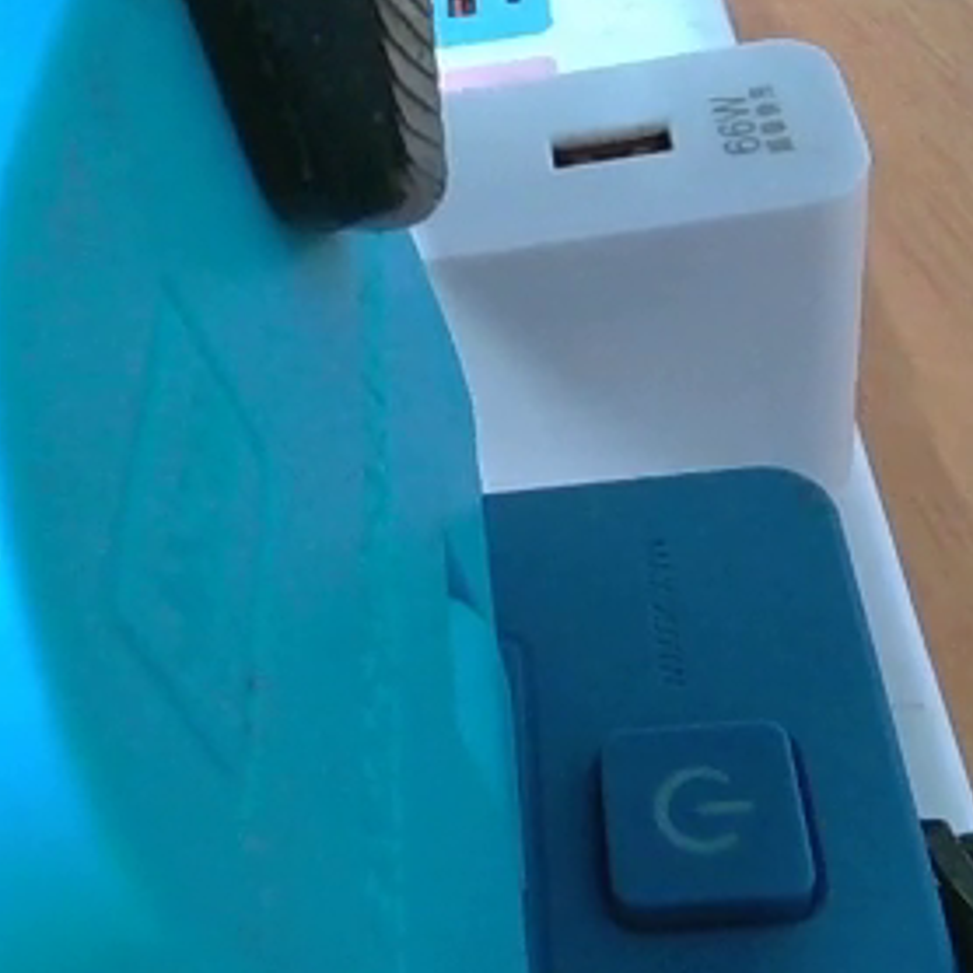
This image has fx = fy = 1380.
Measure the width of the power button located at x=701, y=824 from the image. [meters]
0.012m.

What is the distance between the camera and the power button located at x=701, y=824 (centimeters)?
8.2cm.

